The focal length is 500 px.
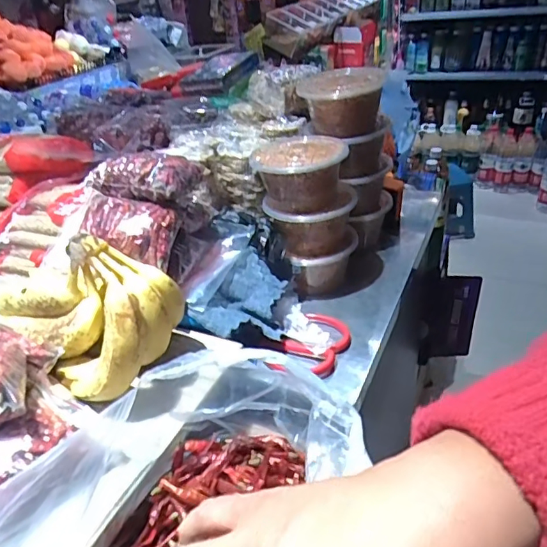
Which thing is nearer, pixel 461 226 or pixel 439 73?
pixel 461 226

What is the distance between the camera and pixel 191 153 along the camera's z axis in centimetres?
60.7

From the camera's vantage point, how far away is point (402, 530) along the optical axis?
0.198m

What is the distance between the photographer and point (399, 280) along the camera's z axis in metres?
0.631

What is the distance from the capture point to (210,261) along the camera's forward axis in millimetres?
571

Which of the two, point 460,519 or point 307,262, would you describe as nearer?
point 460,519

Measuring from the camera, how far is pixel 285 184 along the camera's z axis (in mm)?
551

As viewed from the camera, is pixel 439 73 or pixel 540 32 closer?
pixel 540 32

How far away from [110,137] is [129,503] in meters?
0.614

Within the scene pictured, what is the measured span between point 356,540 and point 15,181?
2.392 ft

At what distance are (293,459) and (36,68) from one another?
2338 millimetres

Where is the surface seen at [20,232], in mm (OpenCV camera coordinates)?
(-349, -57, 682)

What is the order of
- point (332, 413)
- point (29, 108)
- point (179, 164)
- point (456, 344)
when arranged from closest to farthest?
point (332, 413)
point (179, 164)
point (456, 344)
point (29, 108)

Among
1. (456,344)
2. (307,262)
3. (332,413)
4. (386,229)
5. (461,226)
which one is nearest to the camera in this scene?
(332,413)

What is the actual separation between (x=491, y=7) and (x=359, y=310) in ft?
6.798

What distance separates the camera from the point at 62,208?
2.159ft

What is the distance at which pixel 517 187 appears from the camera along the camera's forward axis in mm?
2347

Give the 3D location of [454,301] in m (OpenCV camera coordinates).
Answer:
(0.356, 0.055, 0.977)

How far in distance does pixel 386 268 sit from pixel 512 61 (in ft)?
6.726

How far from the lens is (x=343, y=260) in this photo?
59.3 centimetres

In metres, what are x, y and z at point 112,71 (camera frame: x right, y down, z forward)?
(-0.845, -1.060, 2.595)

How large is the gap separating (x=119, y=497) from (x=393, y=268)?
0.439 meters

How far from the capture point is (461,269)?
2.177 metres
